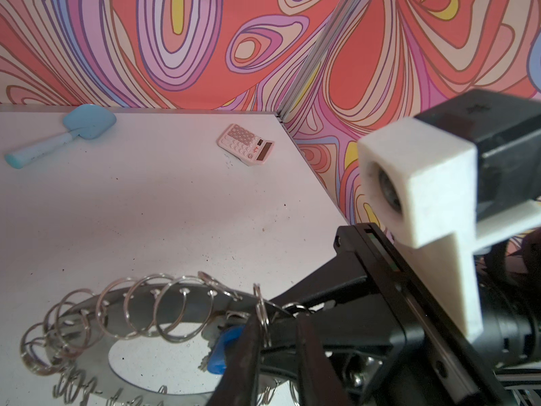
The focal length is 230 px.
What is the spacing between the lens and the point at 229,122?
72.7cm

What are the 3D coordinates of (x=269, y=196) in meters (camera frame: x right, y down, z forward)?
(-0.001, -0.019, 0.643)

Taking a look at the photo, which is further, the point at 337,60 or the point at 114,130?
the point at 337,60

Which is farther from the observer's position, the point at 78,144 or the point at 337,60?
the point at 337,60

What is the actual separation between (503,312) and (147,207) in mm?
510

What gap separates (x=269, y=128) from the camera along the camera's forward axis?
2.697ft

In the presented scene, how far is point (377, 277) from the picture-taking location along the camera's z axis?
0.375 feet

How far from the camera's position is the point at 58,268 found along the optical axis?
0.356 metres

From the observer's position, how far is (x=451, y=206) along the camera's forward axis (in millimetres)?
62

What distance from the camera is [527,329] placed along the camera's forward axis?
0.114 meters

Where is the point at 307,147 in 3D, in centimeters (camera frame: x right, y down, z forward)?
(15.0, -21.0, 90.2)

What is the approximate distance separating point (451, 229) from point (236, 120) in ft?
2.462

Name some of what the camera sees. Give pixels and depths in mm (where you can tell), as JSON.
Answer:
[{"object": "blue-tagged key", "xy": [222, 347], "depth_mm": 111}, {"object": "small split ring", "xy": [261, 316]}, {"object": "keyring", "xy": [222, 298]}]

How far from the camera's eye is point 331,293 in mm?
117

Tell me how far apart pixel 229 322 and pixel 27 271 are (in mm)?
401

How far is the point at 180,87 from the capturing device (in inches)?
24.73

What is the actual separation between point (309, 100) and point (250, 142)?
1.053 feet

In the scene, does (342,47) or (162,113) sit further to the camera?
(342,47)
